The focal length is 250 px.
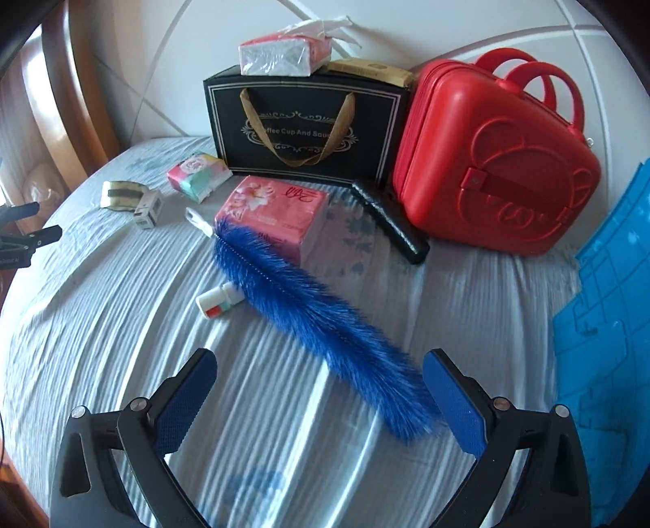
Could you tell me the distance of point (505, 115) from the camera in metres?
0.152

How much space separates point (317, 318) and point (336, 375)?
0.197ft

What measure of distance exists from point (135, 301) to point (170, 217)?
0.147m

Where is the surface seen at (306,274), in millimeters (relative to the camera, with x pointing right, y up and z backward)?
(-14, 4, -266)

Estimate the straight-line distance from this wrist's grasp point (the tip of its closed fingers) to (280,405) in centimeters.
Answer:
12.8

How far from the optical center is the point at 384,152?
1.031 ft

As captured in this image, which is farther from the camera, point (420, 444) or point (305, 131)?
point (305, 131)

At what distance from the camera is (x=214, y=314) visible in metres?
0.251

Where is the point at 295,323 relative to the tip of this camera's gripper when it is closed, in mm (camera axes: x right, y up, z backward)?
(-25, -8, -116)

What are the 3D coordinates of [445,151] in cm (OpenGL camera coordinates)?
(12.8, 12.9, -21.0)

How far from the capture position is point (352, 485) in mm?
173

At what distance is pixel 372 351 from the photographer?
0.224 m

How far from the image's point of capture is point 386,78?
225mm

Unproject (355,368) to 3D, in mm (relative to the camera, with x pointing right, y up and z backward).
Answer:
(32, -84, -221)

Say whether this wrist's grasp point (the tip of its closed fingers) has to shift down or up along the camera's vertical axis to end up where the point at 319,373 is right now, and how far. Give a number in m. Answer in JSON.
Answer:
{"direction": "down", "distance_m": 0.057}

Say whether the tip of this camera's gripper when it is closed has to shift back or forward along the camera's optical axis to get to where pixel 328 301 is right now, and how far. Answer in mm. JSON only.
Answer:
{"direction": "forward", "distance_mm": 117}

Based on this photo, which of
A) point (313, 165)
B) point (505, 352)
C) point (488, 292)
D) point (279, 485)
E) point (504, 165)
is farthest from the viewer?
point (313, 165)

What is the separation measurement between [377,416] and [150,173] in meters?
0.580

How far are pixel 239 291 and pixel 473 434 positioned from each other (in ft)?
0.811

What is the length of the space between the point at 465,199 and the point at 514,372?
0.226m

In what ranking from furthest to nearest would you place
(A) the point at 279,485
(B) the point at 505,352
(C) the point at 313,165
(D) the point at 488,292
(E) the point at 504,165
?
1. (C) the point at 313,165
2. (D) the point at 488,292
3. (B) the point at 505,352
4. (E) the point at 504,165
5. (A) the point at 279,485

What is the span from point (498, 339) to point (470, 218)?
159 millimetres

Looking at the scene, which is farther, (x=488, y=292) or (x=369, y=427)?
(x=488, y=292)

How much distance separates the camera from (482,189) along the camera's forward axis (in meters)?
0.228

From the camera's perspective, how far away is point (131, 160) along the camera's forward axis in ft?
1.476

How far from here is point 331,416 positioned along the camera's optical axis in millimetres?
212

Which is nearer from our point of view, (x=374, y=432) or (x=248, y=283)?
(x=374, y=432)
